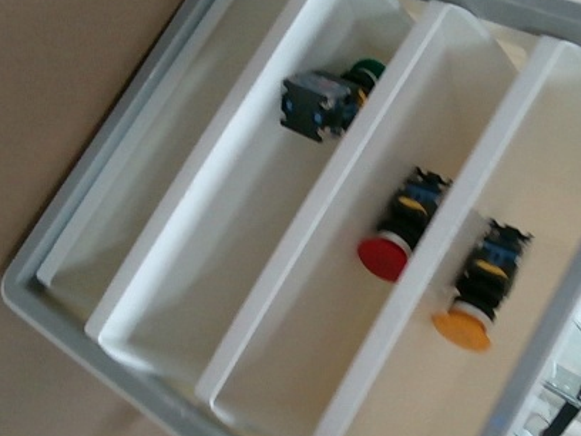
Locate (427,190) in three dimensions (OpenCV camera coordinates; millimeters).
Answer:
(94, -19, 371)

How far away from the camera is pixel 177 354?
33.0 centimetres

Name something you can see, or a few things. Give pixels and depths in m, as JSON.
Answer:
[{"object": "orange-capped button", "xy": [474, 297], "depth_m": 0.335}]

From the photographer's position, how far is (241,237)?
0.35 m

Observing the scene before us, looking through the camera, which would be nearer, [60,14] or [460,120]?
[60,14]

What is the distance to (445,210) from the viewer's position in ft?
0.85

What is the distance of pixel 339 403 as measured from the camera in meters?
0.25

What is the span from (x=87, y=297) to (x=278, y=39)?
0.19 m

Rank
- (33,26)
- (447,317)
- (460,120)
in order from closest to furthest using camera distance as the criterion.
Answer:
(33,26) < (447,317) < (460,120)

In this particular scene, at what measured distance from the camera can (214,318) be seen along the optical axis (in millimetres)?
356

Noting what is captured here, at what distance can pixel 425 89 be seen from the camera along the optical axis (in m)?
0.32

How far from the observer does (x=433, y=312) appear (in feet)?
1.12

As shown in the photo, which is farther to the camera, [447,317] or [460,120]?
[460,120]

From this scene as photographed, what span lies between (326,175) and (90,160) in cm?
15.4

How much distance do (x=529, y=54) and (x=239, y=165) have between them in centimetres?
17.8

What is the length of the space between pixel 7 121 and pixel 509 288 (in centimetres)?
30.7

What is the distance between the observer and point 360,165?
30.0 cm

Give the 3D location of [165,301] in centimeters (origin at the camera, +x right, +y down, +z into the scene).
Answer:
(-7.2, 4.9, 33.2)
